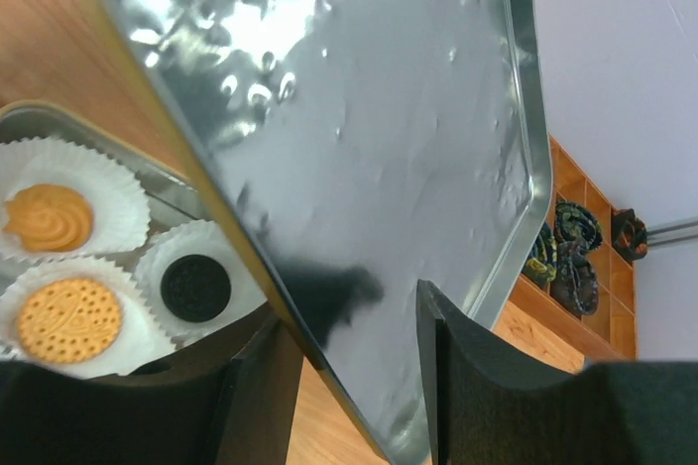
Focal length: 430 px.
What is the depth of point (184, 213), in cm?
30.5
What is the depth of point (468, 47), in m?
0.174
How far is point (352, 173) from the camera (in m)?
0.128
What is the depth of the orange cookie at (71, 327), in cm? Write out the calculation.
True span ~ 4.7 cm
Opposite edges: (59, 280), (80, 361)
Apparent span = sqrt((80 - 59)**2 + (361 - 280)**2) = 84 px
Distance from the camera = focal length * true span / apparent span = 430 * 4.7 / 84 = 24.1 cm
